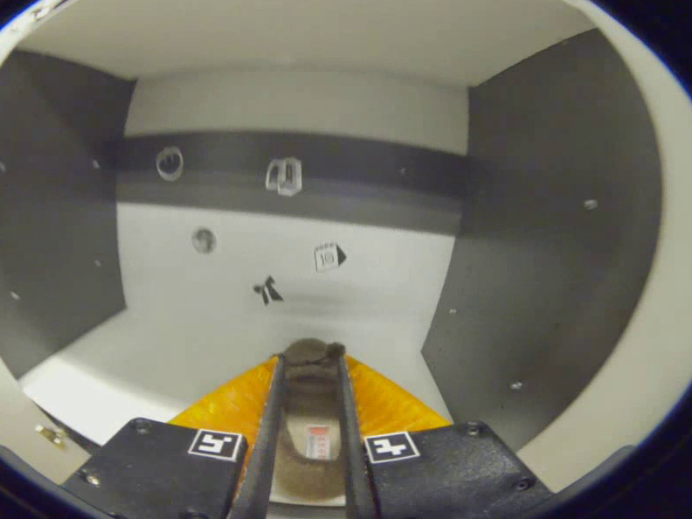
### Which is closer to the camera if you compare the spot at (314, 242) and the spot at (165, 392)?
Of the spot at (314, 242) and the spot at (165, 392), the one in front from the camera's view is the spot at (165, 392).

### Looking at this photo, what's the depth of the spot at (446, 96) in cm?
The image puts the spot at (446, 96) at a depth of 30.5 cm.

### What's the spatial distance between the spot at (135, 287) and the spot at (273, 202) in cm?
The estimated distance from the spot at (273, 202) to the spot at (135, 287) is 28.5 cm.

